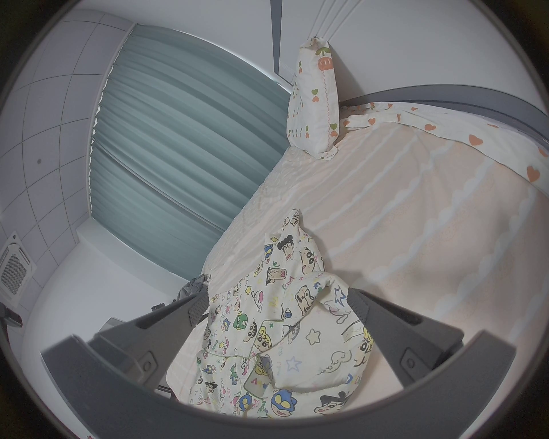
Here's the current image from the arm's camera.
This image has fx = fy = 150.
sensor-to-point column 300, row 318 distance: 195 millimetres
range to point column 340, row 301: 146 millimetres
true distance point column 231, row 157 to point column 300, row 318: 1516 millimetres
camera-nearest of point column 231, row 157 and point column 236, row 212: Point column 231, row 157
lens-to-point column 250, row 273 distance: 428 millimetres
Euclidean distance point column 340, row 301 to point column 236, row 212: 1701 millimetres
closer: point column 153, row 224 or point column 404, row 206: Point column 404, row 206
